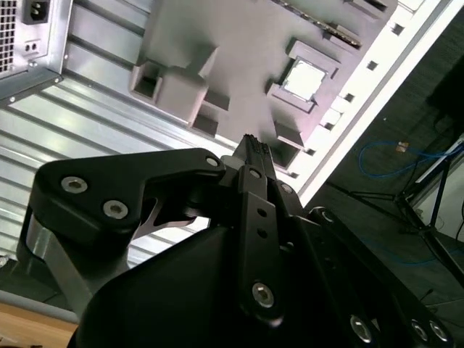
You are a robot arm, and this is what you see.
Query: What distance separates the cpu from the camera (mm)? Tell me briefly.
Result: Relative to the camera, the cpu sits at a depth of 302 mm.
Query: Width across the cpu, please. Use mm. Tell me briefly.
Result: The cpu is roughly 35 mm across.
